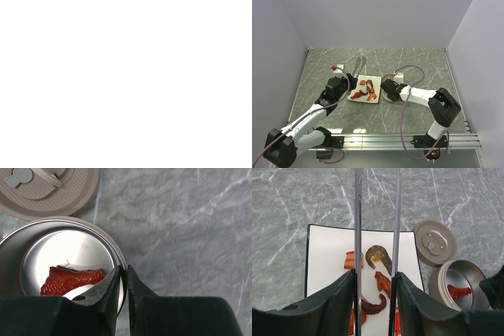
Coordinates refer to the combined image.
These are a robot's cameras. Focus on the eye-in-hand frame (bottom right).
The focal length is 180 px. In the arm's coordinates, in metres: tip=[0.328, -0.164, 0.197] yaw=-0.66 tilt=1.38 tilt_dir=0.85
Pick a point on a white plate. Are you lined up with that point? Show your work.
White plate: pixel (329, 248)
Going straight down, the gripper lands at: (342, 311)
Error right in the picture: about -0.041 m
Error up in the picture: about 0.103 m
Picture right, in the arm's axes = (cos(yaw), sin(yaw)) = (cos(-0.66), sin(-0.66)) = (0.790, -0.613)
Picture up, in the arm's axes = (-sin(yaw), cos(yaw)) = (0.613, 0.790)
Move = error right * picture right + error up * picture up = -0.041 * (0.790, -0.613) + 0.103 * (0.613, 0.790) = (0.031, 0.107) m
Goal = tip + move = (0.328, -0.164) + (0.031, 0.107) = (0.359, -0.057) m
Distance to move = sqrt(0.031^2 + 0.107^2) = 0.111 m
Lined up (within 0.02 m)? 0.111 >= 0.02, so no
